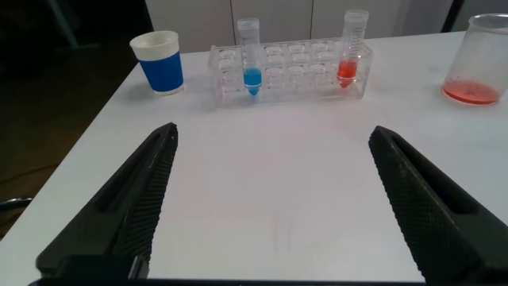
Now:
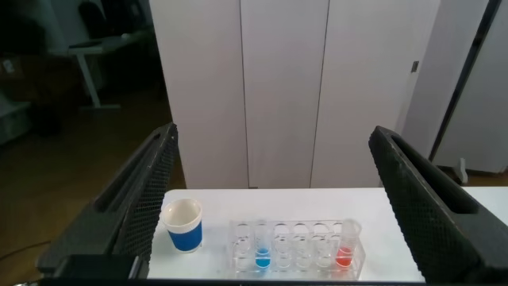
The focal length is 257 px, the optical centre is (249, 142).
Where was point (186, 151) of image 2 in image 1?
hidden
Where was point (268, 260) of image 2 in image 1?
[259, 78]
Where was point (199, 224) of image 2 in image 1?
[177, 54]
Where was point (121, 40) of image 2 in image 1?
out of view
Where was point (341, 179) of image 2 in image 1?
hidden
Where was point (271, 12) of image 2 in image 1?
out of view
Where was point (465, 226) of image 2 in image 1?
on the gripper
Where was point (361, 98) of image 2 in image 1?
out of view
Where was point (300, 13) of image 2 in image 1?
out of view
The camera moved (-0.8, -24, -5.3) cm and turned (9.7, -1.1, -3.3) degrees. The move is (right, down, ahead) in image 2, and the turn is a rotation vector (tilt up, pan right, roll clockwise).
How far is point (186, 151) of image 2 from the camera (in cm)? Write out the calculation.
Same point in image 1: hidden, so can't triangulate
Depth by eye ≈ 133.4 cm
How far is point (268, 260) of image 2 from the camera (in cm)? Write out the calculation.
Same point in image 1: (259, 78)
Lens distortion: small
Without the rotation = (259, 78) rotated by (-9.7, 1.1, 3.3) degrees = (266, 123)
Disparity in y = 123 - 260 = -137 px
Pixels from centre = 123 - 142 = -19 px
Depth = (focal length · move down - pixels from centre · move ahead) / disparity = (257 · (-24) - (-19) · (-5.3)) / (-137) = (-6168 - 100.7) / (-137) = -6268.7 / (-137) = 45.8 cm
